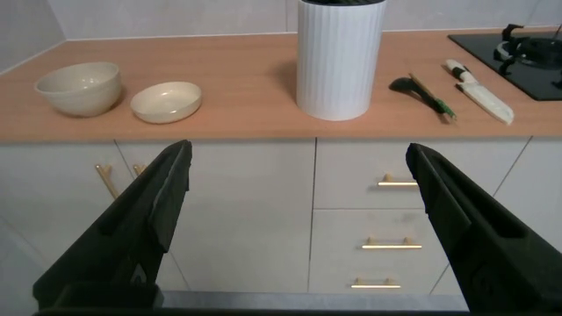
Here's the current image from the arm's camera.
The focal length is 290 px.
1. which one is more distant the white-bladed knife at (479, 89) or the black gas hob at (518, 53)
the black gas hob
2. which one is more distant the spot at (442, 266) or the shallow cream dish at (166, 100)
the spot at (442, 266)
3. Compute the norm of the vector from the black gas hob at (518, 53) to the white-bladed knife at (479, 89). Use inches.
10.4 in
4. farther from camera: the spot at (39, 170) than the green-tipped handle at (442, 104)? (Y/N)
Y
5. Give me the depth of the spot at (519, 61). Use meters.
0.694 m
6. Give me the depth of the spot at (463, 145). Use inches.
20.6 in
